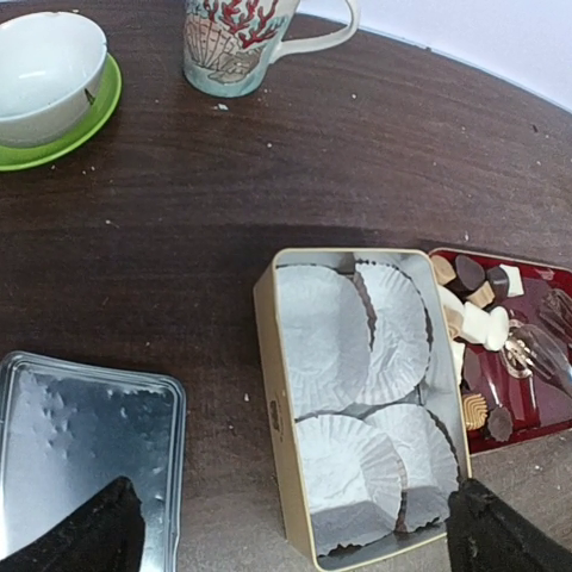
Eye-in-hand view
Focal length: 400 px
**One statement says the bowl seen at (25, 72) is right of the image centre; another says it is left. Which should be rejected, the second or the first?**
The first.

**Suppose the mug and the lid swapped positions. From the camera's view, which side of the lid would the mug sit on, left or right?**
Left.

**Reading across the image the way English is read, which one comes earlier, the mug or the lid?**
The lid.

